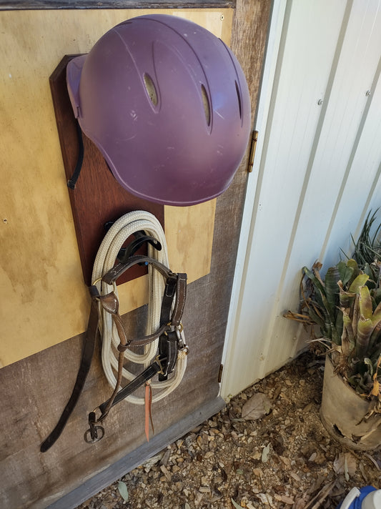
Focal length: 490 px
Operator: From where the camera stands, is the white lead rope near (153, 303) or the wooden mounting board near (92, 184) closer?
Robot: The wooden mounting board.
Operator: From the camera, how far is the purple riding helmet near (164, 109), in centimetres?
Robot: About 58.9 cm.
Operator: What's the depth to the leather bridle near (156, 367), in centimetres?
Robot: About 99.4 cm.
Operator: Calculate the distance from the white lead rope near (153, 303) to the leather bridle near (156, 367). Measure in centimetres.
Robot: About 15.6 cm.
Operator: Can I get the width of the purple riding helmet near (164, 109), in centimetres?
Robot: About 20.2 cm.
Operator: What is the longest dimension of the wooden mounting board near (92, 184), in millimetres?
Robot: About 359 mm.
